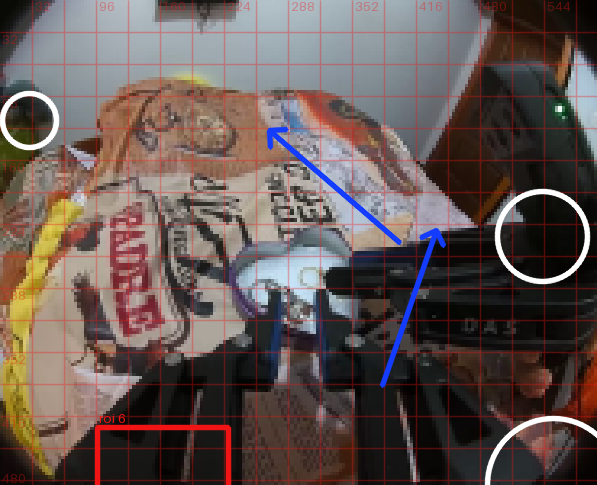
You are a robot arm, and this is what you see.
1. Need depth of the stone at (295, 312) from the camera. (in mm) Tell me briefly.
Roughly 154mm.
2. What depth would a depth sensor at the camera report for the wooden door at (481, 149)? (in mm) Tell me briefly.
1277mm from the camera.
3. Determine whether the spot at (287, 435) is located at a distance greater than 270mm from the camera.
No.
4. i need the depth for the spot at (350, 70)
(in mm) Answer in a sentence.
The spot at (350, 70) sits about 1115mm away.
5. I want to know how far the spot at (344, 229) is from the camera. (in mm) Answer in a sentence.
It's 249mm away.
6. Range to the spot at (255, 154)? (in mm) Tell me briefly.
Maybe 428mm.
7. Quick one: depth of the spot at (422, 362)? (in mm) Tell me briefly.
63mm.
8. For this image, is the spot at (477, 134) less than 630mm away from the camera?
No.
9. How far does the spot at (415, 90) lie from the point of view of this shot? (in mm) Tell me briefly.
Maybe 1323mm.
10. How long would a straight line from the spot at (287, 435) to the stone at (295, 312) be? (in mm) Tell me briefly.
90mm
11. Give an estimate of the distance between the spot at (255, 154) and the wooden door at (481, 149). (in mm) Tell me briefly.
approx 1836mm
